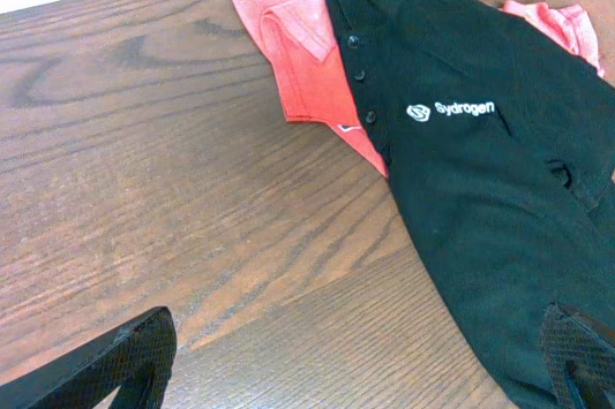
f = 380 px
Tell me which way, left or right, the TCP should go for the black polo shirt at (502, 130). Right
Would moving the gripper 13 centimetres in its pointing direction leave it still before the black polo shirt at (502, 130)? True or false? True
